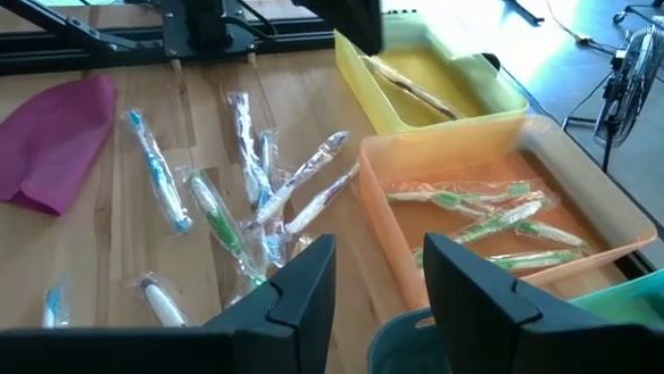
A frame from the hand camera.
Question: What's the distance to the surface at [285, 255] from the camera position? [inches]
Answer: 13.5 in from the camera.

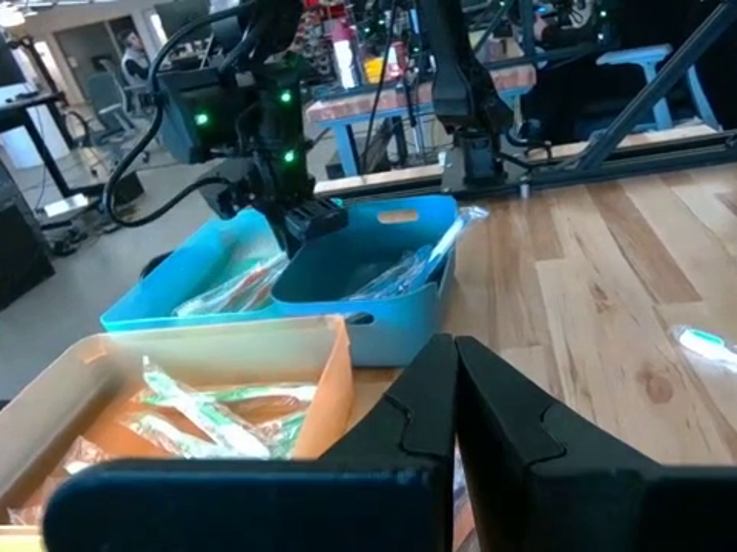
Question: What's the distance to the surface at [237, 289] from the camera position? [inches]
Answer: 23.3 in from the camera.

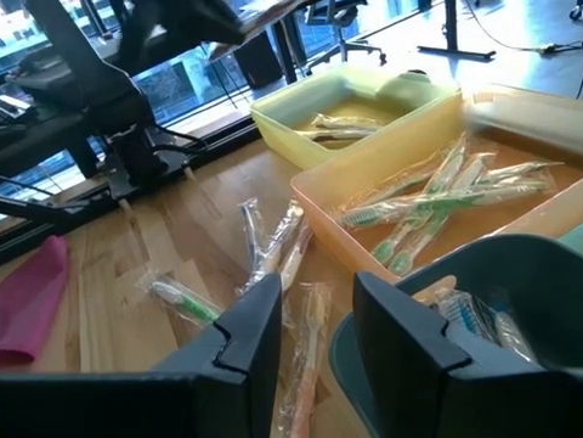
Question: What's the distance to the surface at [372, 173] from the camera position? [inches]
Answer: 16.5 in from the camera.

